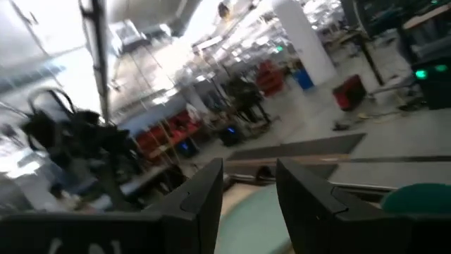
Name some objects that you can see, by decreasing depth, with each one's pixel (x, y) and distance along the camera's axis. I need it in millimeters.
1. white pillar: [190, 93], 5172 mm
2. blue bin: [301, 76], 4731 mm
3. white pillar: [316, 61], 4121 mm
4. red box: [349, 94], 3256 mm
5. light green plate: [256, 224], 548 mm

